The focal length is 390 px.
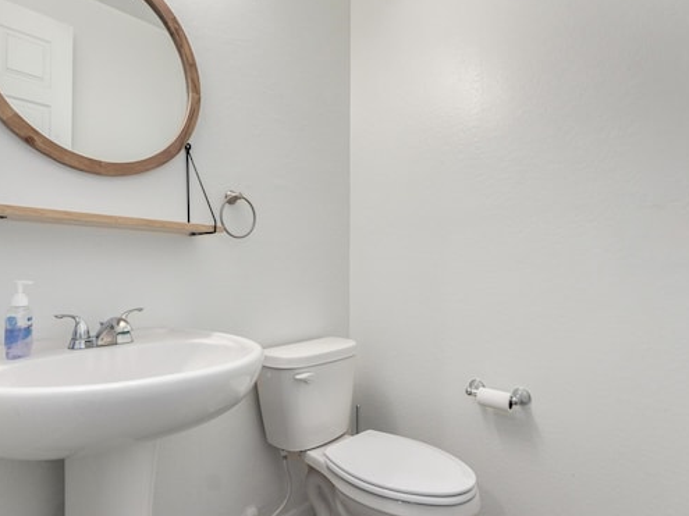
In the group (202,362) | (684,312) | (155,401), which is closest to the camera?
(155,401)

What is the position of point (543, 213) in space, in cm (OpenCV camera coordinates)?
(64, -14, 136)

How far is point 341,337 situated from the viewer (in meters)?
1.76

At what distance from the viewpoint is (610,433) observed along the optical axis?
4.03ft

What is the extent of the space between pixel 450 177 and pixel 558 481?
109cm

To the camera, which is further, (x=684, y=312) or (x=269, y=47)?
(x=269, y=47)

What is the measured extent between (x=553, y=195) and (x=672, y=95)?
14.6 inches

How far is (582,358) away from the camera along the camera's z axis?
1.28m

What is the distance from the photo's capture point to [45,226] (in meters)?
0.89

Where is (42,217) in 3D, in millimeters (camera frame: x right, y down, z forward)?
(-672, -90, 808)

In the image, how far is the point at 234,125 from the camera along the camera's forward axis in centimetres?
134

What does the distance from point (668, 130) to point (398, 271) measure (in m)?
0.92

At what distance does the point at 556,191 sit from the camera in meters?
1.34

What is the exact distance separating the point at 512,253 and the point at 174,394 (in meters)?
1.19

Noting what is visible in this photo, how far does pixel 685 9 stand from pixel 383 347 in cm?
141

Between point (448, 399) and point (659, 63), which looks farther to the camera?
point (448, 399)

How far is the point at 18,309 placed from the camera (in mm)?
755

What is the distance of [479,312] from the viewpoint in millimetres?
1471

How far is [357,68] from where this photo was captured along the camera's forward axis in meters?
1.84

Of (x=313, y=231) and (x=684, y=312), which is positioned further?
(x=313, y=231)

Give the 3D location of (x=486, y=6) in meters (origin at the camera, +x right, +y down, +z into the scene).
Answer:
(0.50, -0.91, 1.50)

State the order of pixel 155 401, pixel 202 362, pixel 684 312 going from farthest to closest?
pixel 684 312 > pixel 202 362 > pixel 155 401

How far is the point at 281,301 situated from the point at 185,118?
711 mm
